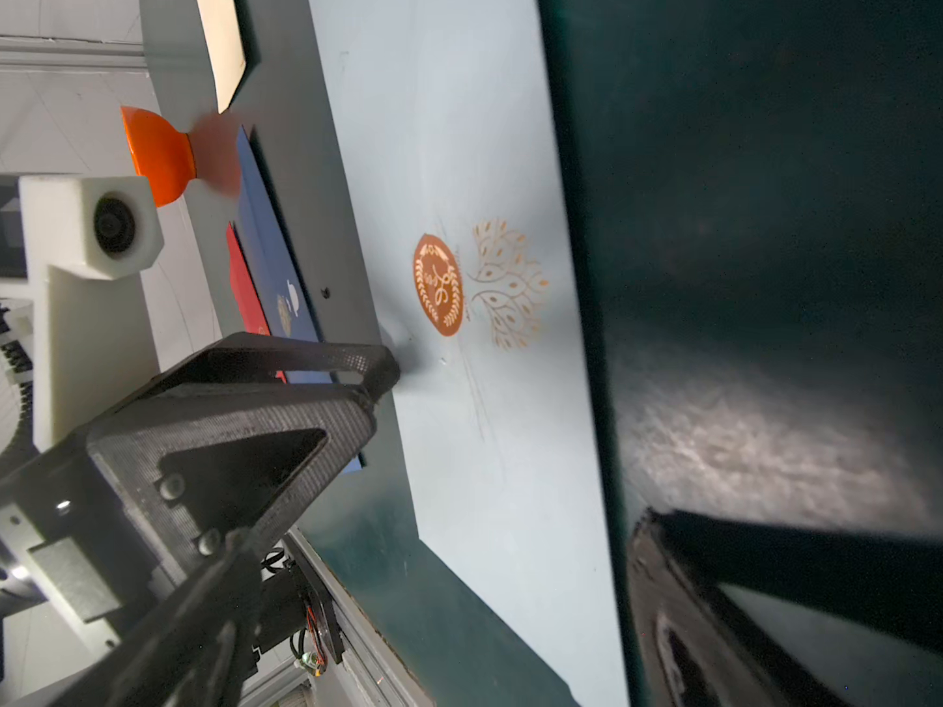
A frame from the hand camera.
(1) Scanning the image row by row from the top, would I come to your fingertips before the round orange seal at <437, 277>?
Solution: No
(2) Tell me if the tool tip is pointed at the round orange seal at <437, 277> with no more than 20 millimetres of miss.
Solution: No
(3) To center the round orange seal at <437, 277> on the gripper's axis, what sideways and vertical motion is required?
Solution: 1 millimetre left, then 35 millimetres up
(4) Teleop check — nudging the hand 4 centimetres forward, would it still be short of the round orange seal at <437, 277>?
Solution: Yes
